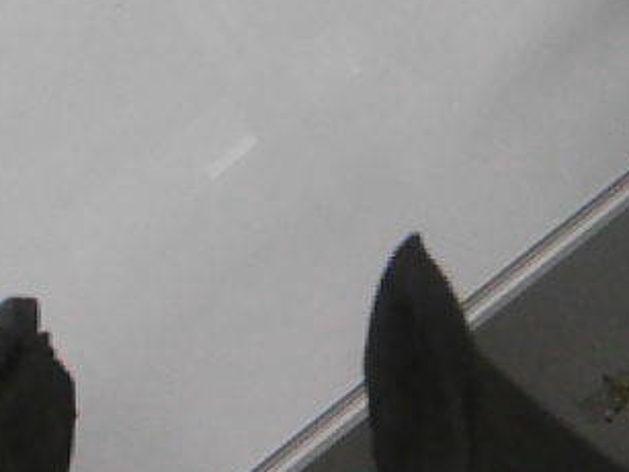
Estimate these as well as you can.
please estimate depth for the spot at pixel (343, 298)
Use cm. It's 41 cm away.
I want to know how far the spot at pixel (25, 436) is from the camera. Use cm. 11 cm or so.
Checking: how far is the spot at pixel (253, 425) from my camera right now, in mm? Depth: 416 mm.
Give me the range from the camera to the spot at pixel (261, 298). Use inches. It's about 15 in away.
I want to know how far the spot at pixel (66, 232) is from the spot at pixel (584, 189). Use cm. Best guess: 24 cm.
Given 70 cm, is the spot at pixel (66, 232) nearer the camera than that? Yes.
